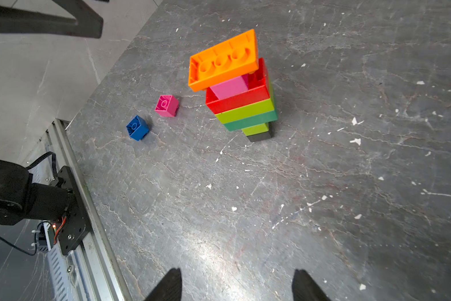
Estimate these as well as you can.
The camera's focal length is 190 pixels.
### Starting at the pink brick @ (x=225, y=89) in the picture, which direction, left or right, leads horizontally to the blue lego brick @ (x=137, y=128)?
left

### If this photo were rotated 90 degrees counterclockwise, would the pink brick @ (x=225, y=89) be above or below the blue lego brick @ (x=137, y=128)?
above

